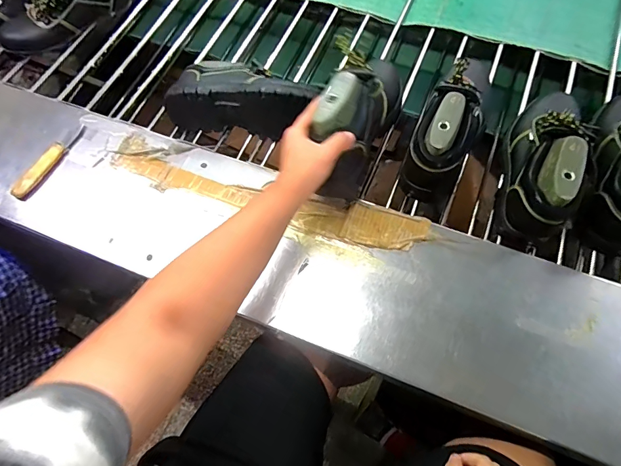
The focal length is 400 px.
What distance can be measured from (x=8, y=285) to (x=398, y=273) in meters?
0.79

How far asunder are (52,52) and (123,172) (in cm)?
41.4

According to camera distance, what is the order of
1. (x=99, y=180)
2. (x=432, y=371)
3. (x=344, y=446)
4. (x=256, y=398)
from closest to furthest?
(x=432, y=371) < (x=256, y=398) < (x=99, y=180) < (x=344, y=446)

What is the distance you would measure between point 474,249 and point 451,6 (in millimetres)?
615

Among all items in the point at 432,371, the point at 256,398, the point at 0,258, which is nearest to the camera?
the point at 432,371

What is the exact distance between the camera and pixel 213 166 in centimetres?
70.2

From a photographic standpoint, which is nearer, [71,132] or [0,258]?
[71,132]

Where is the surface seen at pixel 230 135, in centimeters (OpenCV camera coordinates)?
(-15.2, -18.4, 76.4)

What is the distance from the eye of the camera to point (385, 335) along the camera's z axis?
1.848ft

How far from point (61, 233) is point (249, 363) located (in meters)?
0.37

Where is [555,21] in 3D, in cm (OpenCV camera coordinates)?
(53.3, -46.2, 88.1)

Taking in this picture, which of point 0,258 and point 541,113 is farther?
point 0,258

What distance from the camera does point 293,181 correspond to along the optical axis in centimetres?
50.1

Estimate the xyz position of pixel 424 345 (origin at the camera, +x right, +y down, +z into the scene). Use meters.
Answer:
(0.157, 0.155, 0.556)

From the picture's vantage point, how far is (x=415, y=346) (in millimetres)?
556

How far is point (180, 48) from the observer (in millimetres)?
927

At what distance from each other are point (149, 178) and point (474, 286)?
0.55 metres

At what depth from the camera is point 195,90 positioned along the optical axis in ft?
2.28

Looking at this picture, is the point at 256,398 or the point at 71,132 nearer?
the point at 256,398

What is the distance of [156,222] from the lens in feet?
2.15

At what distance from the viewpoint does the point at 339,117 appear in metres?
0.54

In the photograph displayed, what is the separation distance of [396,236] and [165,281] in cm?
34.8

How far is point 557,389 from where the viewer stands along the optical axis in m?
0.53
